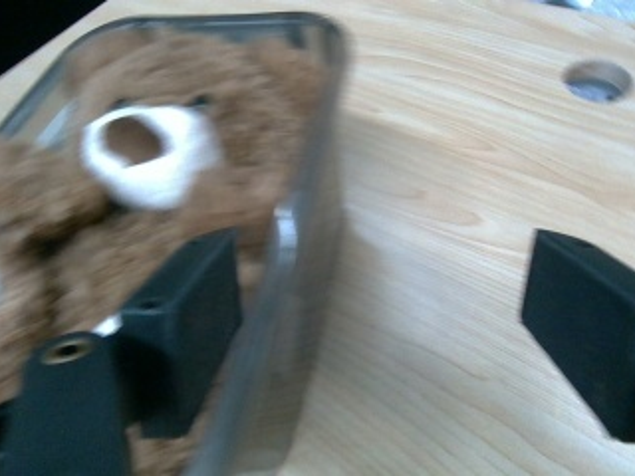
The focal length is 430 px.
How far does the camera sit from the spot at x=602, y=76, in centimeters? It's roughly 33.4 cm from the lens.
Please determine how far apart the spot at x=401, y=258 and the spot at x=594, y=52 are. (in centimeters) About 25.5 cm apart.
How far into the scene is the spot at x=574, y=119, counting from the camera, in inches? Approximately 12.4 in.
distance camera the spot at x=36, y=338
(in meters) Roughly 0.155 m from the viewpoint.
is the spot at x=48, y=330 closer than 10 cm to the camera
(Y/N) N.
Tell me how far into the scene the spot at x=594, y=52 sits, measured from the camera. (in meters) It's about 0.349 m away.
